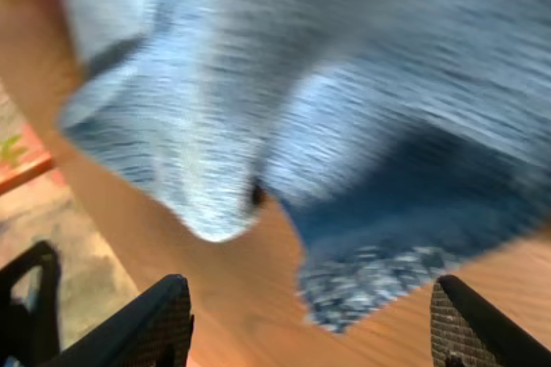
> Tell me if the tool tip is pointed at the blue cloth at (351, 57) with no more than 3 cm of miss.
no
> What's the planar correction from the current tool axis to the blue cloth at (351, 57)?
Move 1.1 cm to the right and 4.8 cm up.
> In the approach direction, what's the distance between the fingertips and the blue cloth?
Still 3.1 cm.
